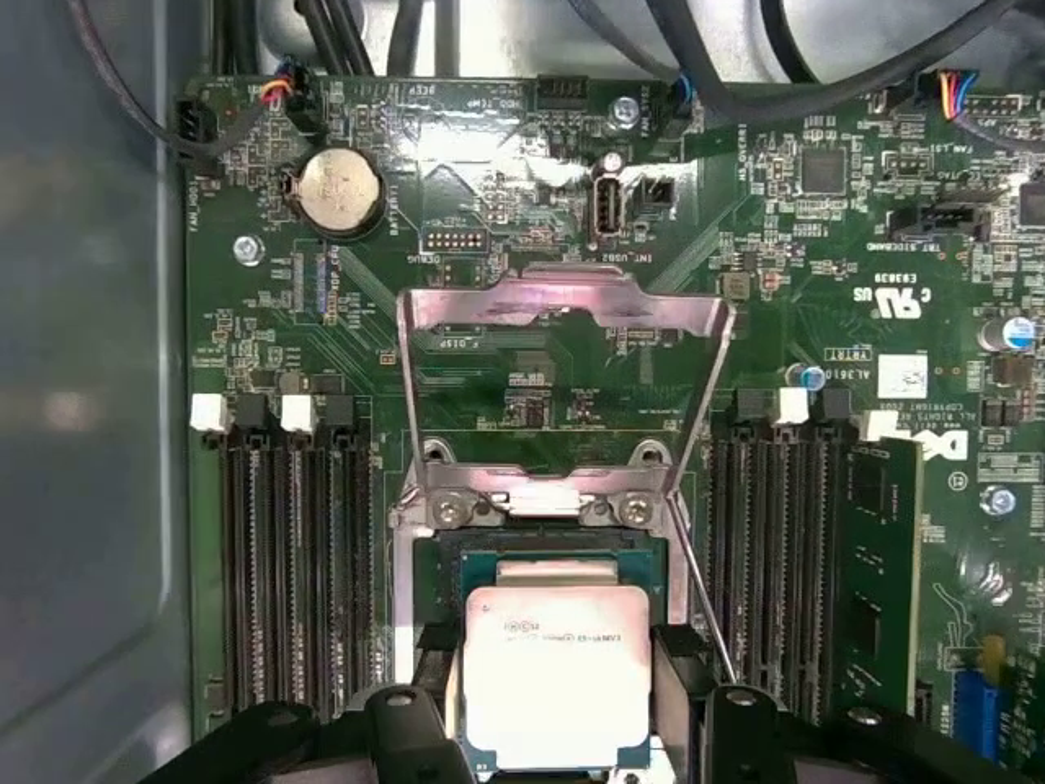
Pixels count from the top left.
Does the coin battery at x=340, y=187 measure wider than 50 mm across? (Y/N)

N.

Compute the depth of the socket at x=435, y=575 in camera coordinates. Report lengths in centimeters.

16.7 cm, roughly.

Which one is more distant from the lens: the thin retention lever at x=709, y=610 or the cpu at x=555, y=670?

The thin retention lever lies farther out.

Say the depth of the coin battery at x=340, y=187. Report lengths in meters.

Depth: 0.160 m.

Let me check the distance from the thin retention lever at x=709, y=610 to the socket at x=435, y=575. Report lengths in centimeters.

approx 7.3 cm

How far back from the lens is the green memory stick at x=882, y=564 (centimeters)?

Around 14.9 cm.

